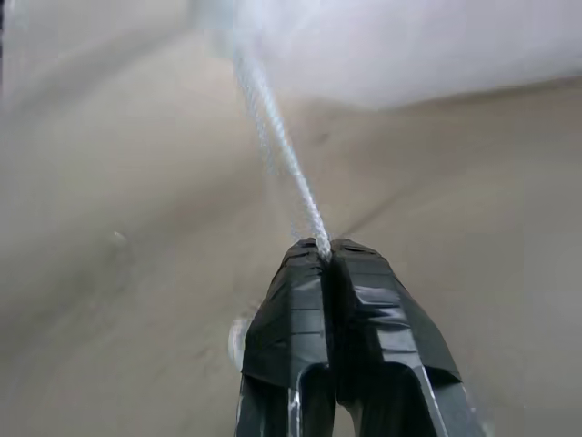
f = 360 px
How far is the spot at pixel (346, 391) from where the picture was taken? (Unit: centimeters) Reply in plain English. 6.6 centimetres.
What's the distance from my viewpoint to the spot at pixel (126, 293)? (Unit: centimeters) Reply in plain English. 15.5 centimetres, roughly.
Is the spot at pixel (316, 249) nearer than 20 centimetres to the camera or not? Answer yes or no. yes
Which one's nearer, the spot at pixel (213, 332) or the spot at pixel (371, 264)? Reply in plain English. The spot at pixel (371, 264), I think.
Estimate the true distance between the spot at pixel (371, 264) and the spot at pixel (356, 266). (Unit: centimeters) Reply in plain English. That's roughly 0.4 centimetres.
Which has the lower depth value, the spot at pixel (400, 187) or the spot at pixel (356, 266)? Reply in plain English. I'd say the spot at pixel (356, 266).
Distance between the spot at pixel (213, 332) and the spot at pixel (126, 293) please
(Unit: centimeters) Reply in plain English. Around 4.9 centimetres, point to point.
